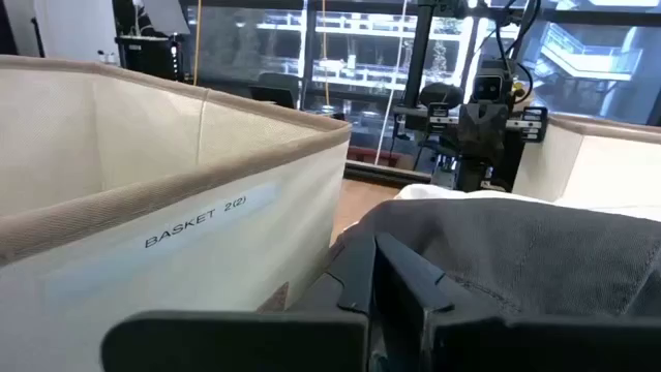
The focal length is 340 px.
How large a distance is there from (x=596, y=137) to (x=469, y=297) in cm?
45.7

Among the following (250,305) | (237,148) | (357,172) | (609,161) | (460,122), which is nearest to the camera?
(250,305)

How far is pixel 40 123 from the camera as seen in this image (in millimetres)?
315

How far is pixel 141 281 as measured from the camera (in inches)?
4.75

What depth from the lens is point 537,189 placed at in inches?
20.10

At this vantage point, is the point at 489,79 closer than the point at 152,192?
No

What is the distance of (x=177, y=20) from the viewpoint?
111.39 inches

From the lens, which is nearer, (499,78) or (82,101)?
(82,101)

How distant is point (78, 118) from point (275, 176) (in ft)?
0.964

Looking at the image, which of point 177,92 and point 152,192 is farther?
point 177,92

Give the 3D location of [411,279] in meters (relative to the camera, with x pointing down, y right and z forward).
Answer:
(0.020, 0.017, 0.070)

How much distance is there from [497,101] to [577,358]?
22.79 inches

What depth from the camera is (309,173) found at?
0.211m

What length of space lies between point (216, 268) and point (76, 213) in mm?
73

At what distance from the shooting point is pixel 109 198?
10.2cm

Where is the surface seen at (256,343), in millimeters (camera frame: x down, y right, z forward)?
(17, -8, 35)

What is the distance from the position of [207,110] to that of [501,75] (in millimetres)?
468

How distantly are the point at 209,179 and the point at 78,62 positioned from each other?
30.5 centimetres

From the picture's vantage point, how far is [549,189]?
0.470m

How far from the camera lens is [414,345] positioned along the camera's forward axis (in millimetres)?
63

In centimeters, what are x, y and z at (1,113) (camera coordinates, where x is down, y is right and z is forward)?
(-6.2, -27.9, 28.5)

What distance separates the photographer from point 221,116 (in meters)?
0.286

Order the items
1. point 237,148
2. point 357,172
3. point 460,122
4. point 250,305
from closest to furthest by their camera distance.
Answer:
point 250,305 → point 237,148 → point 460,122 → point 357,172
